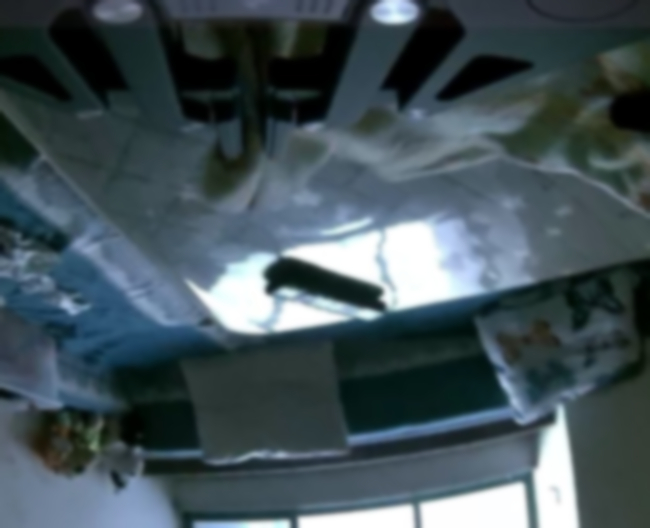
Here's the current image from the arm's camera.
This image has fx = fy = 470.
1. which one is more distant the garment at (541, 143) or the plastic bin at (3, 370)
plastic bin
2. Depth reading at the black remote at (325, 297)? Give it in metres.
0.51
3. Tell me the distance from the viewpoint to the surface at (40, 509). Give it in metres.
1.35
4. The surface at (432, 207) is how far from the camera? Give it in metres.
0.40
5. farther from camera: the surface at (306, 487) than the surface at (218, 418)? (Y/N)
Y
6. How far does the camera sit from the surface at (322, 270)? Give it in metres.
0.49
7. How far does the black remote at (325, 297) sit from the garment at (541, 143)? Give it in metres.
0.30
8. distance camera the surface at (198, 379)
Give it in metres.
1.76
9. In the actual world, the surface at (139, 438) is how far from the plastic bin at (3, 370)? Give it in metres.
0.91
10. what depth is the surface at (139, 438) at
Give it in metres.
1.83
